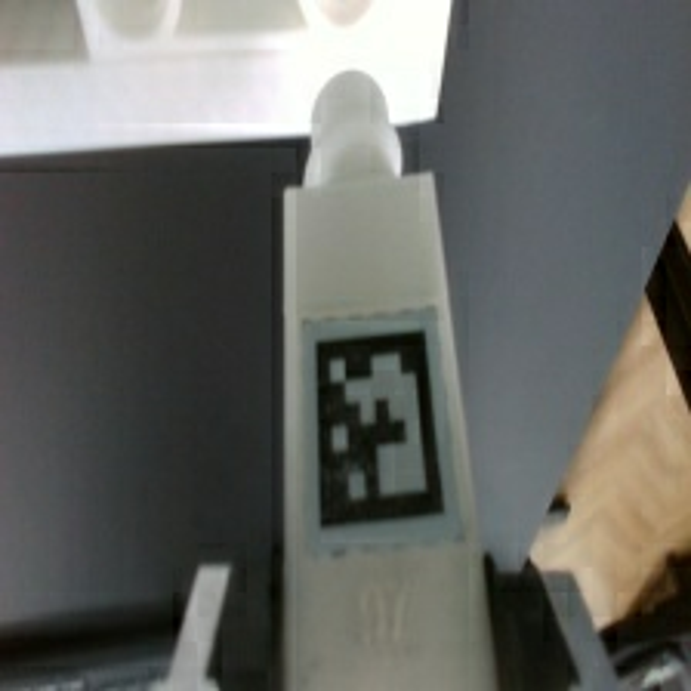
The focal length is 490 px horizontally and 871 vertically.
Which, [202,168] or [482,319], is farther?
[482,319]

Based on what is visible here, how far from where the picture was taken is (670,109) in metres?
0.237

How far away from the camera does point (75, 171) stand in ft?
0.704

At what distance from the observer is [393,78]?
0.593 ft

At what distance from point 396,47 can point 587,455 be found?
50.93 inches

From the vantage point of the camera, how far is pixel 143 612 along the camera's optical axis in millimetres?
411

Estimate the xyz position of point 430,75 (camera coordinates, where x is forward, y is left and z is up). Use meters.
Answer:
(0.182, -0.030, 0.055)

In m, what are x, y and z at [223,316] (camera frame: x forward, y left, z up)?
(0.265, 0.069, 0.007)

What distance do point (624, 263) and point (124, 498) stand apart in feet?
1.072

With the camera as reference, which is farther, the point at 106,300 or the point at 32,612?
the point at 32,612

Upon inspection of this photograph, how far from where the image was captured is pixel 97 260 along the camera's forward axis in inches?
9.37

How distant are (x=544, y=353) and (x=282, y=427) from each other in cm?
17.1

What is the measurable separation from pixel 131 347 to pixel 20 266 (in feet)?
0.182

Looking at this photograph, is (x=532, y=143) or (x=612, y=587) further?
(x=612, y=587)

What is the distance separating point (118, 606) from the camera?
0.400 metres

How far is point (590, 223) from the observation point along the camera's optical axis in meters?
0.266

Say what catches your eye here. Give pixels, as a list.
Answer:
- leg [377, 340]

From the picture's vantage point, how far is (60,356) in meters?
0.264
